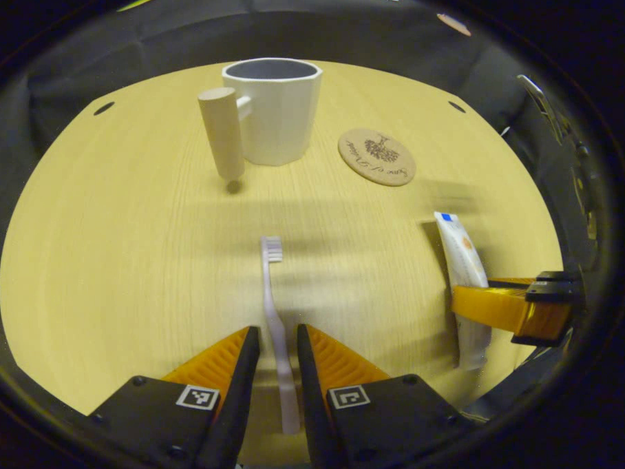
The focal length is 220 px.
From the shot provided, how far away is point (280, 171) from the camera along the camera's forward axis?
0.667ft

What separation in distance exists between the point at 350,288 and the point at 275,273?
0.061 m

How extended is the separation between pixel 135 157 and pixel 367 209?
28.0 cm

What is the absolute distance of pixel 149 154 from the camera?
0.191 m

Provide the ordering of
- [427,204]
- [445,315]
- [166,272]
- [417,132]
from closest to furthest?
[166,272] → [445,315] → [427,204] → [417,132]

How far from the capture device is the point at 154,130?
20.9 centimetres

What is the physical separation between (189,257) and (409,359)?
0.217m

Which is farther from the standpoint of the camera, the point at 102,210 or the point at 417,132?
the point at 417,132

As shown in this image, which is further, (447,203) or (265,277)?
(447,203)

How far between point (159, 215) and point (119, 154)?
154mm

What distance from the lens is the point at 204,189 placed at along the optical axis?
18.4 centimetres

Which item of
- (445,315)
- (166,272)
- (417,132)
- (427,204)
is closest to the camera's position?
(166,272)

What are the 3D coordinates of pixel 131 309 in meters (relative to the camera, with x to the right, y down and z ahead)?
(-0.151, 0.075, 0.128)

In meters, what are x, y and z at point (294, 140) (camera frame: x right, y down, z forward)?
(-0.013, -0.098, 0.184)

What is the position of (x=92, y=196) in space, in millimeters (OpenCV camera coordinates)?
(-261, -56, 157)

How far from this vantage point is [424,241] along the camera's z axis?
0.645 ft

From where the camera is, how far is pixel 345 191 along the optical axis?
0.669 ft

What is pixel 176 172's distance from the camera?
187mm

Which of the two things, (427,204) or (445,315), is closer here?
(445,315)

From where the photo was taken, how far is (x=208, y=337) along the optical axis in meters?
0.135

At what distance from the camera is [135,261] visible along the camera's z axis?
145 millimetres

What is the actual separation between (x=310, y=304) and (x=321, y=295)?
0.012 meters

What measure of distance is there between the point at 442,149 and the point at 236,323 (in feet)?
1.208
